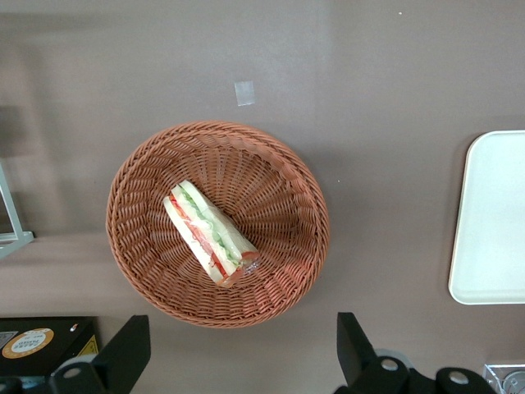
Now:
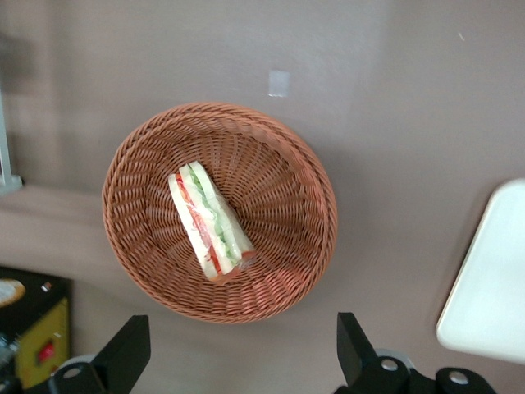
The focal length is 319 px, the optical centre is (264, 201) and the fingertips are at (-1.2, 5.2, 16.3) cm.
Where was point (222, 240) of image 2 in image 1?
[221, 245]
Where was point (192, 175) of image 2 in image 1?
[184, 193]
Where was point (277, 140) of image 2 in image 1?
[254, 144]
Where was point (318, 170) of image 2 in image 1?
[297, 162]
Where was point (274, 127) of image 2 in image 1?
[247, 133]
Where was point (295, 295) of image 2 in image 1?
[304, 284]
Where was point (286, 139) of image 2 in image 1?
[261, 141]
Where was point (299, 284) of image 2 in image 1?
[306, 273]
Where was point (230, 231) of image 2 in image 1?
[227, 236]
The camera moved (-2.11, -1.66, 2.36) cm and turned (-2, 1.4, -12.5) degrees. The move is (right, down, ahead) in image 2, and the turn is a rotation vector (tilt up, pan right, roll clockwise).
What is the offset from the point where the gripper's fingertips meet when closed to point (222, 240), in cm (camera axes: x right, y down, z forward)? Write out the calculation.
Match in image 1: (221, 245)
Lens distortion: small
With the camera's turn undone = (221, 245) rotated by (2, -1.4, 12.5) degrees = (206, 223)
Shift in y = 223 - 240 = -17 px
Pixels from centre = 223 - 201 = 22 px
Depth = (focal length * move down - pixels from centre * move ahead) / shift = (319 * (-1.66) - 22 * 2.36) / (-17) = (-529.54 - 51.92) / (-17) = -581.46 / (-17) = 34.2 cm
Right of the camera = (x - centre x) * depth / focal length = (222 - 264) * 34.2 / 319 = -4.5 cm
Down from the camera = (y - centre y) * depth / focal length = (240 - 201) * 34.2 / 319 = 4.2 cm
Offset = (right, down, depth) - fingertips = (-4.5, 4.2, 34.2) - (-1.2, 5.2, 16.3) = (-3.3, -1.0, 17.9) cm
Is that point where the fingertips would close? no
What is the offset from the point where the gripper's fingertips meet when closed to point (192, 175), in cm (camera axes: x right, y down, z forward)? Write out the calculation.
Match in image 1: (184, 193)
Lens distortion: small
With the camera's turn undone = (184, 193) rotated by (2, -1.4, 12.5) degrees = (180, 164)
Shift in x = 180 - 192 = -12 px
Pixels from centre = 180 - 264 = -84 px
Depth = (focal length * move right - pixels from centre * move ahead) / shift = (319 * (-2.11) - (-84) * 2.36) / (-12) = (-673.09 - (-198.24)) / (-12) = -474.85 / (-12) = 39.6 cm
Right of the camera = (x - centre x) * depth / focal length = (192 - 264) * 39.6 / 319 = -8.9 cm
Down from the camera = (y - centre y) * depth / focal length = (175 - 201) * 39.6 / 319 = -3.2 cm
Offset = (right, down, depth) - fingertips = (-8.9, -3.2, 39.6) - (-1.2, 5.2, 16.3) = (-7.7, -8.4, 23.3) cm
Is that point where the fingertips would close? no
